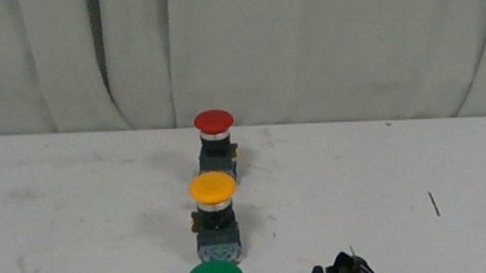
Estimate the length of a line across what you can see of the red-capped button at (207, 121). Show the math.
Physical size ≈ 3.6 cm
Edge pixels: (194, 121), (232, 121)
Size in the image = 232 - 194 = 38 px
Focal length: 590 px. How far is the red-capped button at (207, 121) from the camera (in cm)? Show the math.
Depth = focal length × physical size / size in the image = 590 × 3.6 / 38 = 55.9 cm
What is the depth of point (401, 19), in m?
0.601
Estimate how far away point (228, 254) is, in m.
0.485
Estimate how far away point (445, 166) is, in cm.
61.1
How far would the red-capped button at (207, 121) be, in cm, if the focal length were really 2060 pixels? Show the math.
Depth = focal length × physical size / size in the image = 2060 × 3.6 / 38 = 195.2 cm
